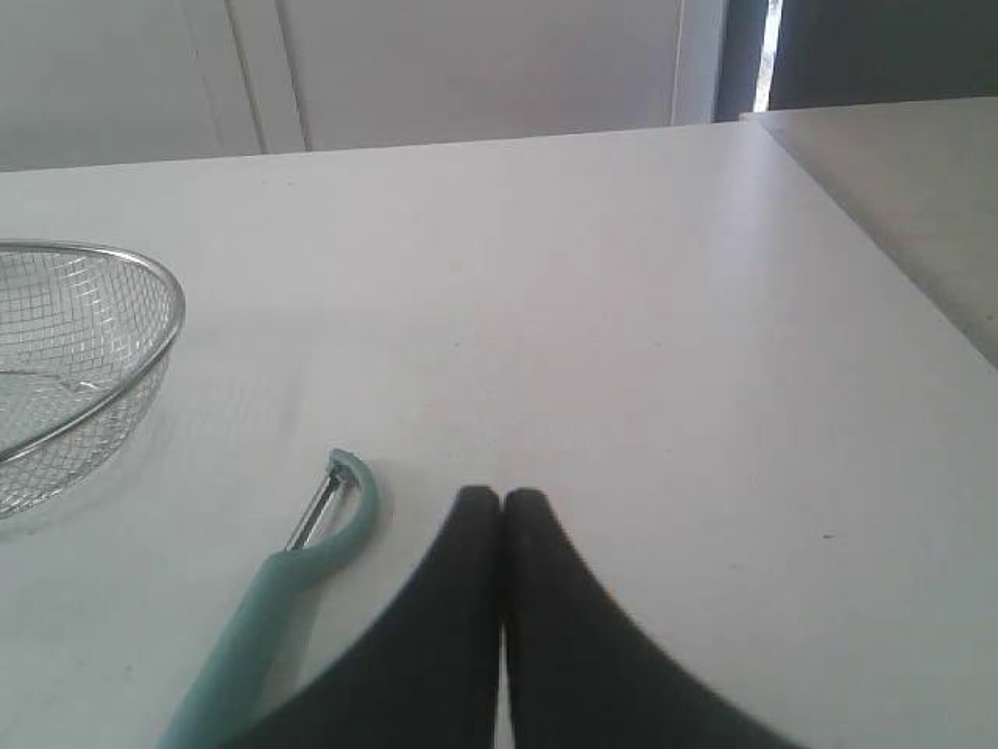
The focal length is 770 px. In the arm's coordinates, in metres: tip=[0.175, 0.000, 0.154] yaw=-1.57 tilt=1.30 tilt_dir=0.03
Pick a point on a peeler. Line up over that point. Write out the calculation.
Peeler: pixel (298, 570)
Spot straight below the gripper: below the picture
Offset right in the picture ≈ -0.088 m
Offset up in the picture ≈ 0.115 m
Picture right, in the arm's axes = (cos(yaw), sin(yaw)) = (cos(-1.57), sin(-1.57)) = (0.001, -1.000)
Picture up, in the arm's axes = (-sin(yaw), cos(yaw)) = (1.000, 0.001)
Move = offset right * picture right + offset up * picture up = -0.088 * (0.001, -1.000) + 0.115 * (1.000, 0.001) = (0.115, 0.088) m
Goal = tip + move = (0.175, 0.000) + (0.115, 0.088) = (0.290, 0.088) m
Distance to move = sqrt(0.115^2 + 0.088^2) = 0.145 m
Already lined up (within 0.02 m)? 0.145 >= 0.02, so no
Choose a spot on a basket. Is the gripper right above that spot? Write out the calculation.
Basket: pixel (148, 367)
Spot straight below the gripper: below the picture
Offset right in the picture ≈ -0.153 m
Offset up in the picture ≈ 0.178 m
Picture right, in the arm's axes = (cos(yaw), sin(yaw)) = (cos(-1.57), sin(-1.57)) = (0.001, -1.000)
Picture up, in the arm's axes = (-sin(yaw), cos(yaw)) = (1.000, 0.001)
Move = offset right * picture right + offset up * picture up = -0.153 * (0.001, -1.000) + 0.178 * (1.000, 0.001) = (0.178, 0.153) m
Goal = tip + move = (0.175, 0.000) + (0.178, 0.153) = (0.353, 0.153) m
Distance to move = sqrt(0.178^2 + 0.153^2) = 0.235 m
Lined up (within 0.02 m)? 0.235 >= 0.02, so no
